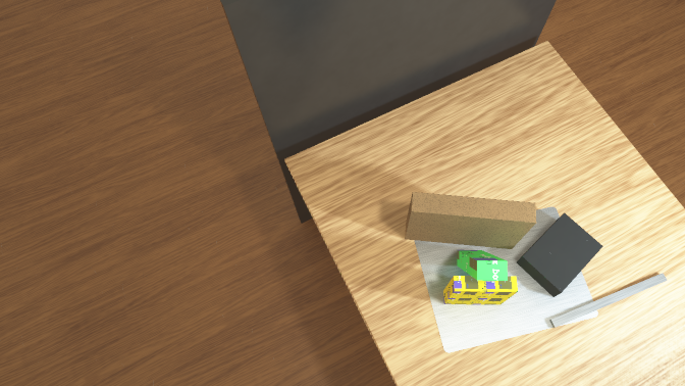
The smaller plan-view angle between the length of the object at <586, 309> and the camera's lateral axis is 20°.
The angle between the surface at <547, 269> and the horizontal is 0°.
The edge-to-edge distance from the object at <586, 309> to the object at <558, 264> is 4.0 cm.
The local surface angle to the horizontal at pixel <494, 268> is 21°.
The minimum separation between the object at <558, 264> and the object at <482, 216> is 2.7 cm.
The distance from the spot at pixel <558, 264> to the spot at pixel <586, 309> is 11.8 cm.
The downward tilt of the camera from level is 68°.
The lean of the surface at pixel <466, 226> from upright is 0°.
